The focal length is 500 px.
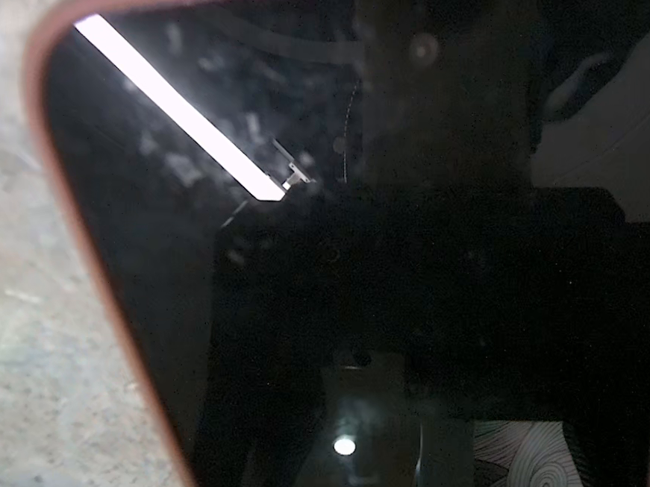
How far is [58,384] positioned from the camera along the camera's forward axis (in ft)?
0.304

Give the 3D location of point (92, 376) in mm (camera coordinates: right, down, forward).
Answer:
(-36, 20, 91)

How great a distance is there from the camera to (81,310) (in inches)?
3.36

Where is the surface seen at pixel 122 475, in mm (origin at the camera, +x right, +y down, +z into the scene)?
(-35, 39, 101)

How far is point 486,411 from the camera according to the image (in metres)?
0.074

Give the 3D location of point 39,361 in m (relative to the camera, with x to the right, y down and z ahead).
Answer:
(-0.043, 0.017, 0.091)

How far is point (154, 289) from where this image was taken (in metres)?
0.077

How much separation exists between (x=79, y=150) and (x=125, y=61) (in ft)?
0.043

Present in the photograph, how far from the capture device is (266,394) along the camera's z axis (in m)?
0.080

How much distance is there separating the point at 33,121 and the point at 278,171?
3.1 centimetres

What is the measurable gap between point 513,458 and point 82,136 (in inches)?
2.93

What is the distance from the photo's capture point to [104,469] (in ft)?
0.330

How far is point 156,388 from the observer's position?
0.084m

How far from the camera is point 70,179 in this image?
0.242ft

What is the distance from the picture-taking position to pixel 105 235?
0.075 metres

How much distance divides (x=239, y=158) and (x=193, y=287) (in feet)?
0.063
